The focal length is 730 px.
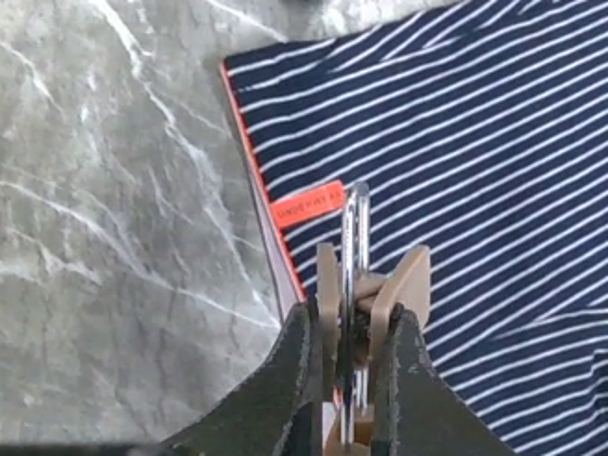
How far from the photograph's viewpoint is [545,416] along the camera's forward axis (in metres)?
0.279

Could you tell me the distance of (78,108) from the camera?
0.891ft

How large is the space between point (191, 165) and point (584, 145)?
0.170 meters

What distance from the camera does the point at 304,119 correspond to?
27.8 cm

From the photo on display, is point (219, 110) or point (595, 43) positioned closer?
point (219, 110)

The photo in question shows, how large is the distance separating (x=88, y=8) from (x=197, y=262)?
103 mm

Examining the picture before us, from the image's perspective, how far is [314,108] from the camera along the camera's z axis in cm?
28.0

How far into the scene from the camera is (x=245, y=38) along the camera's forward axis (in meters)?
0.290

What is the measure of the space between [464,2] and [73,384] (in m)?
0.216

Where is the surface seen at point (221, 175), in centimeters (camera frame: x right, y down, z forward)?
(-3.0, -2.0, 27.7)

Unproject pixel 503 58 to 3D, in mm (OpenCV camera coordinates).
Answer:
(87, -74, 309)

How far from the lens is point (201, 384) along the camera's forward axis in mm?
261

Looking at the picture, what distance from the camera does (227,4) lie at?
292 millimetres

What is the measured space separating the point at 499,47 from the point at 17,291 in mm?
213

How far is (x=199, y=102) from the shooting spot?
0.281 metres

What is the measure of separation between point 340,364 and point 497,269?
16.5 cm

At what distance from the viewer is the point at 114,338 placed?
0.848 feet

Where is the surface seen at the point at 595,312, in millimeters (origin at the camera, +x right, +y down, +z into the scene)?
(123, 35, 292)

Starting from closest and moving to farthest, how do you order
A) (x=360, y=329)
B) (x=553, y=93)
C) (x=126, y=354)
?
(x=360, y=329) < (x=126, y=354) < (x=553, y=93)

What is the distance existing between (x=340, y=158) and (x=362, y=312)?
0.141m

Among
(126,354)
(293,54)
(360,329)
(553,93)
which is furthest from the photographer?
(553,93)

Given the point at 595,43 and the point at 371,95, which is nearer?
the point at 371,95

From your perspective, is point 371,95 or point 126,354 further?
point 371,95
